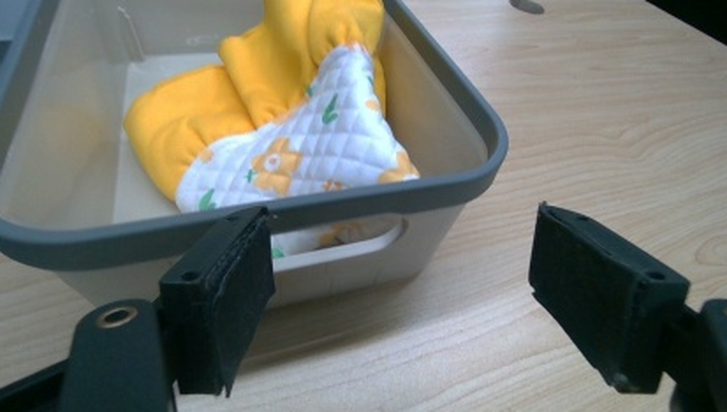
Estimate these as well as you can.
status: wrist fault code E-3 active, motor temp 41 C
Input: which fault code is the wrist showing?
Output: Fault code E-3
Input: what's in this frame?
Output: A plastic bin holding a yellow and floral white fabric item sits on a wood-grain surface, with black gripper jaws in the foreground.
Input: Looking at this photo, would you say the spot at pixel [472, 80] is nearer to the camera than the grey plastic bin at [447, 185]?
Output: no
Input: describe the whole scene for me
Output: A pale bin with a darker rim sits on a light wood-grain surface, and a fabric item with a quilted floral part is bunched up inside it. Two black gripper jaws are open in the foreground, the left one in front of the bin and the right one over bare surface.
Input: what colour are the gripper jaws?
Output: The gripper jaws are black.
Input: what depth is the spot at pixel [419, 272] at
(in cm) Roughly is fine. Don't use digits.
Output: twenty-one centimetres
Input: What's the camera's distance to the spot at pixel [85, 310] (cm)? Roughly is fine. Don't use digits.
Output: eighteen centimetres
